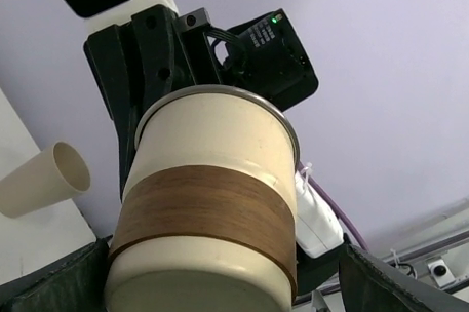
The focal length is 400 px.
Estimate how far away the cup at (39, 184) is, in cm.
58.8
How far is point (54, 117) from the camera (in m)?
0.80
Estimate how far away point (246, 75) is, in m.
0.30
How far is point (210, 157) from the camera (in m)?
0.14
